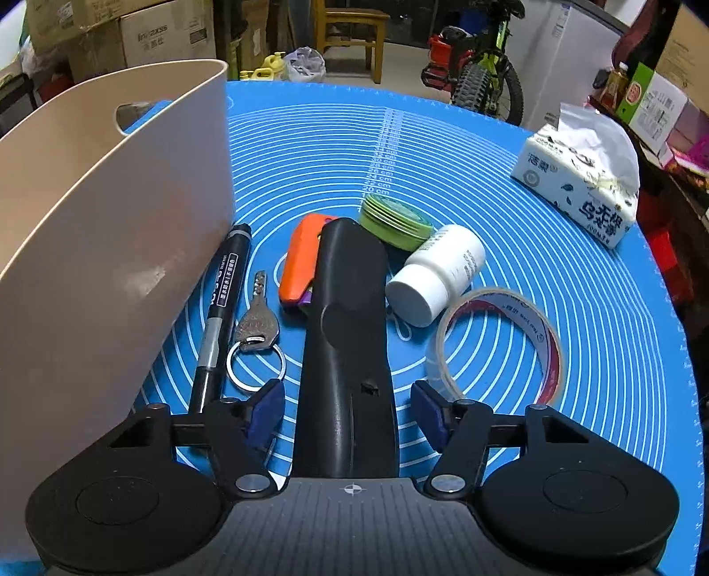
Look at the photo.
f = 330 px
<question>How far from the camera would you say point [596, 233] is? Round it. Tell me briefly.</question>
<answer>Roughly 26 centimeters.</answer>
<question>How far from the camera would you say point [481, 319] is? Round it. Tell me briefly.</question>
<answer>Roughly 20 centimeters.</answer>
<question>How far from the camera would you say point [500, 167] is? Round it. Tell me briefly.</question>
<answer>Roughly 31 centimeters.</answer>
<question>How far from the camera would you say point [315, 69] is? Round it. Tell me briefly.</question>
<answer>Roughly 130 centimeters.</answer>
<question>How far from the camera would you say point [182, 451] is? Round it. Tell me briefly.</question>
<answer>Roughly 13 centimeters.</answer>
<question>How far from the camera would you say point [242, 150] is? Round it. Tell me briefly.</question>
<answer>Roughly 28 centimeters.</answer>
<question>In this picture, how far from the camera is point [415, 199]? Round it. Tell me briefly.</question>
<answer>Roughly 26 centimeters.</answer>
